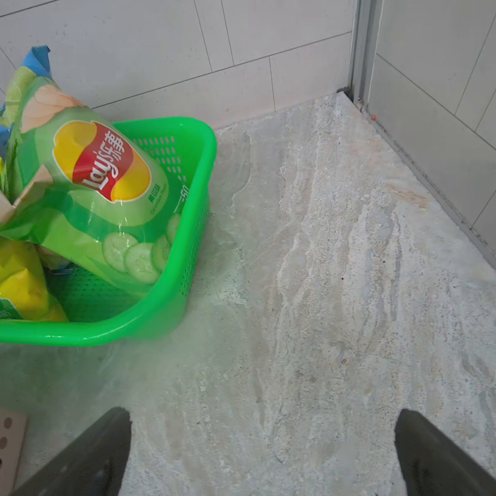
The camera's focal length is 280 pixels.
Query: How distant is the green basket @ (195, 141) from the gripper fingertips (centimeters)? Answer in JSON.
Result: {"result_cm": 31.7}
